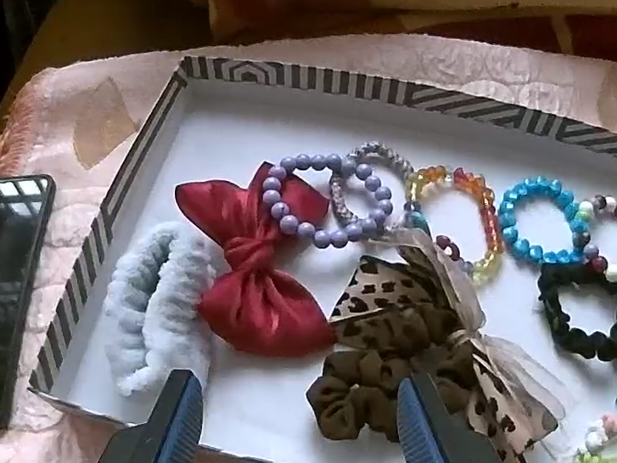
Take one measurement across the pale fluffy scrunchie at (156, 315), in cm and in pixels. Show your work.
Physical span ≈ 4.2 cm
Opposite edges: (103, 302), (197, 318)
Apparent span = sqrt((197 - 103)^2 + (318 - 302)^2) = 95 px
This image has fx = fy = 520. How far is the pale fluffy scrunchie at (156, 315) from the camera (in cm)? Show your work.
Depth = focal length * physical span / apparent span = 520 * 4.2 / 95 = 23.0 cm
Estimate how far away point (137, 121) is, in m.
0.33
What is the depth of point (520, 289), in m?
0.26
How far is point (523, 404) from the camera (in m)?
0.20
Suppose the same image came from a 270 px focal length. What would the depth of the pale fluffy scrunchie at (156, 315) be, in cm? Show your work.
Depth = focal length * physical span / apparent span = 270 * 4.2 / 95 = 11.9 cm
